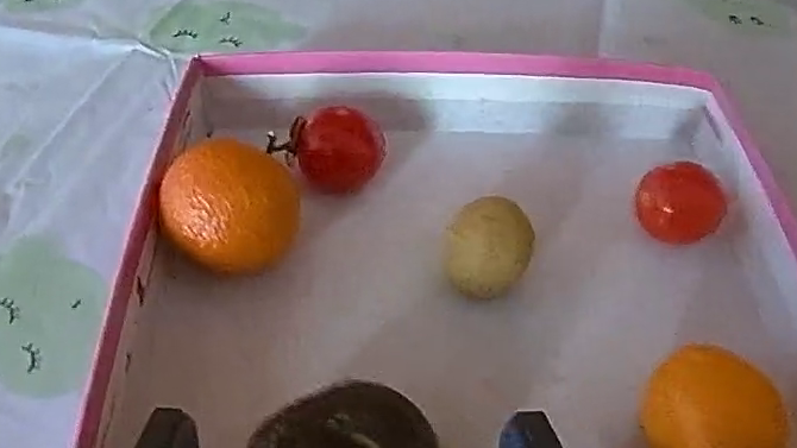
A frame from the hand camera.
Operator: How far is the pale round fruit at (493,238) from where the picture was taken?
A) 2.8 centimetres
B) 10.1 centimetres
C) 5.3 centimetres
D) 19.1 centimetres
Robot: D)
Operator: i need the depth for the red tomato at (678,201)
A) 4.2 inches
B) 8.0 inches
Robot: B)
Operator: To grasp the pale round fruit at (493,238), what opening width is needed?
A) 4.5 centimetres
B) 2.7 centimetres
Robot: B)
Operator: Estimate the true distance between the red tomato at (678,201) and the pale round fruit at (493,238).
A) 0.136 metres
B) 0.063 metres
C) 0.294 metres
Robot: B)
